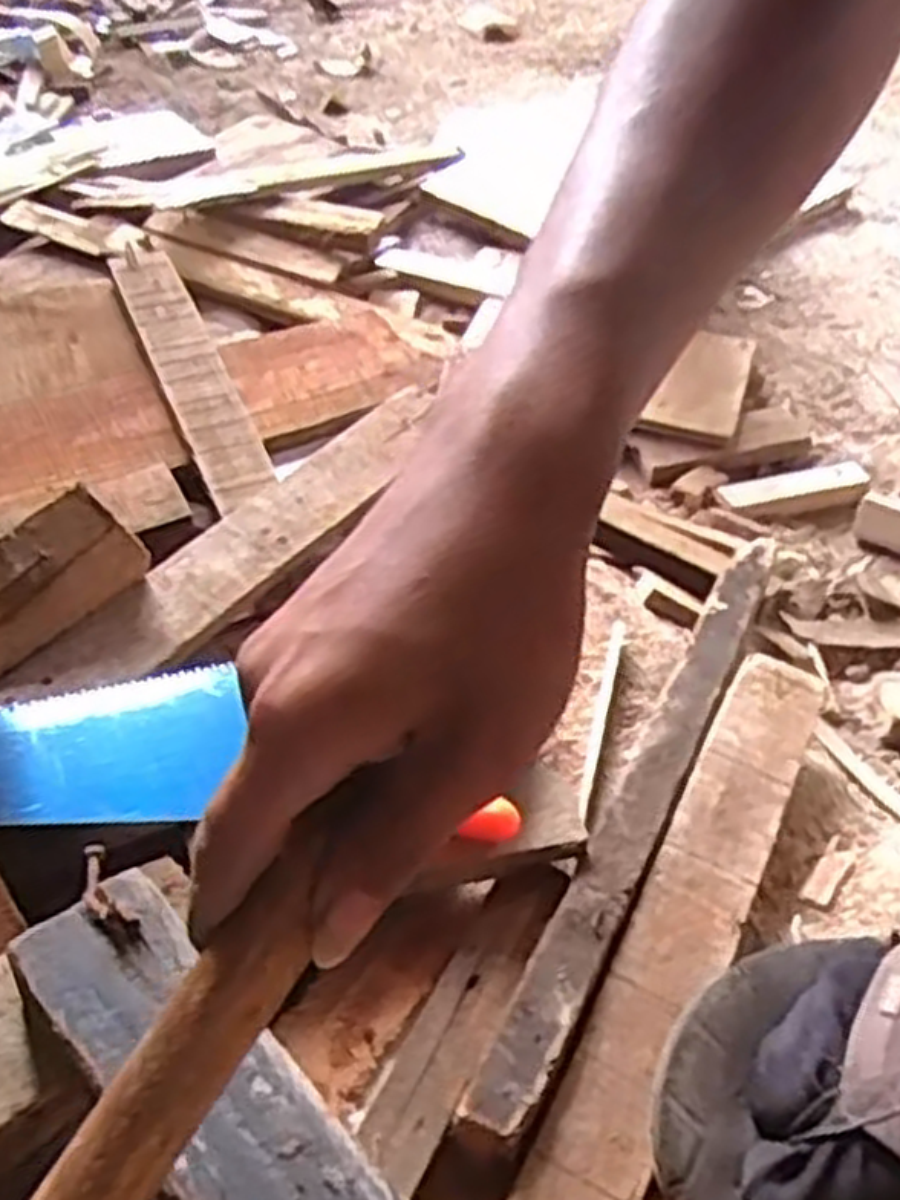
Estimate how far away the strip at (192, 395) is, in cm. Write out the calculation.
Endpoints: (132, 244), (248, 498)
Real size: about 19.7 cm
Apparent size = sqrt((248 - 132)^2 + (498 - 244)^2) = 279 px
Focal length: about 1140 px
Depth = focal length * real size / apparent size = 1140 * 19.7 / 279 = 80.5 cm
